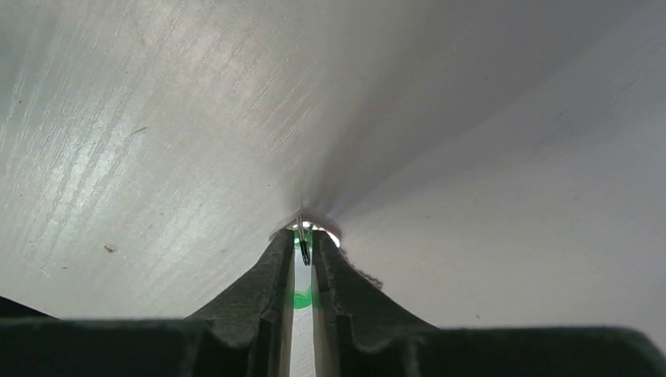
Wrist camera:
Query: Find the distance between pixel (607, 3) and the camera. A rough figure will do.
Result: Its depth is about 10 cm.
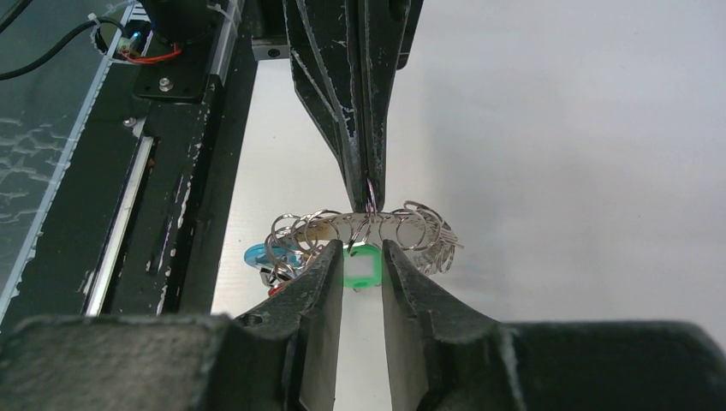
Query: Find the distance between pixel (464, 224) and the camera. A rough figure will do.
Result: Its depth is about 36 cm.
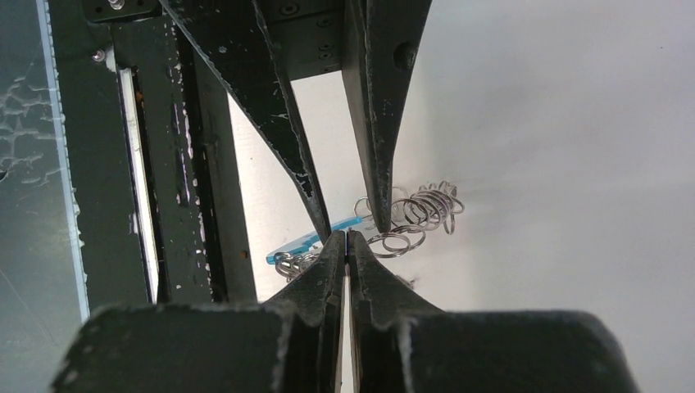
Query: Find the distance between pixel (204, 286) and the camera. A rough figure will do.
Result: Its depth is about 33 cm.
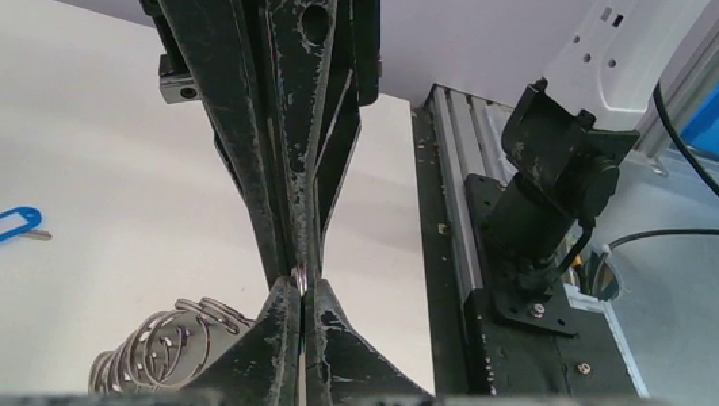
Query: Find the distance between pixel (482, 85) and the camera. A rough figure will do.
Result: Its depth is about 79 cm.
